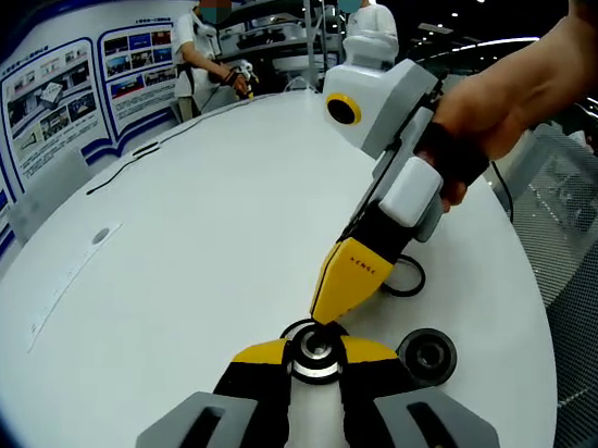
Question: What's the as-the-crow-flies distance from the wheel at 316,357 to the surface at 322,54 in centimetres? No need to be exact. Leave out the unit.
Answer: 306

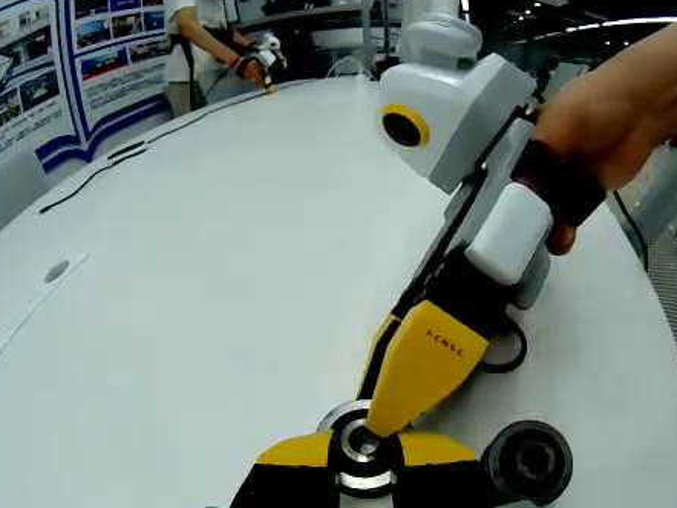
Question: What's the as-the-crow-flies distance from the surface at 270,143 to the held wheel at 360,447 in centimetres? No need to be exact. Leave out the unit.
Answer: 50

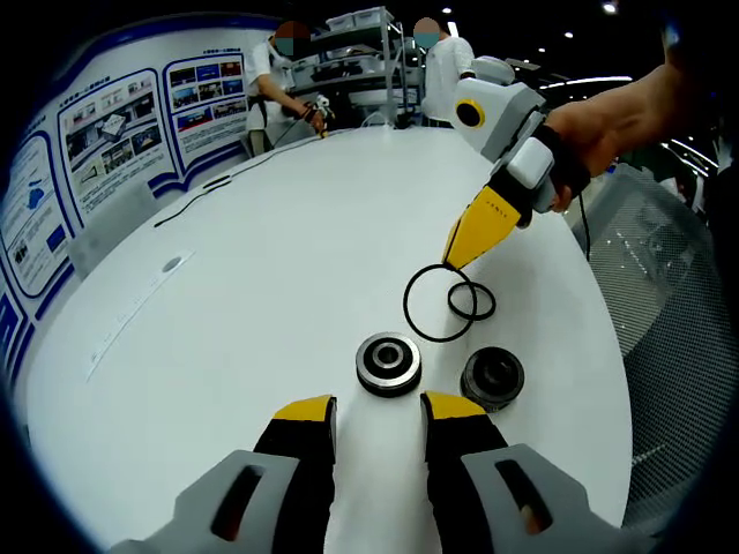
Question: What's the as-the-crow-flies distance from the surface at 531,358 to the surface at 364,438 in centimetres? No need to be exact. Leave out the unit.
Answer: 14

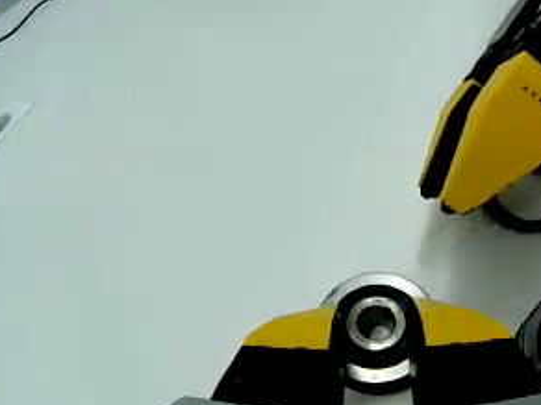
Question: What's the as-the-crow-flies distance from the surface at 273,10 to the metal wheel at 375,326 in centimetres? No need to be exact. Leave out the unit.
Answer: 30

